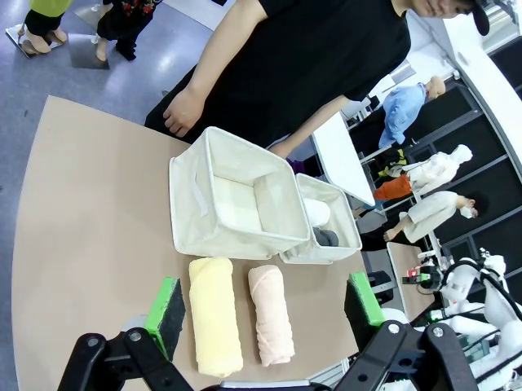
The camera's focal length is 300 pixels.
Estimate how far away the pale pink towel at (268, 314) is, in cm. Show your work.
Actual size ≈ 6.5 cm
Opposite edges: (256, 317), (287, 312)
Size in the image = √((287 - 256)² + (317 - 312)²) = 31 px
Distance = focal length · actual size / size in the image = 300 · 6.5 / 31 = 62.9 cm
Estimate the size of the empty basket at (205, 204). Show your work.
Actual size ≈ 26.0 cm
Opposite edges: (241, 138), (241, 258)
Size in the image = 258 - 138 = 120 px
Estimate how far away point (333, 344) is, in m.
0.775
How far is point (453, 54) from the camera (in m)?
3.607
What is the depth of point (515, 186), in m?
3.197
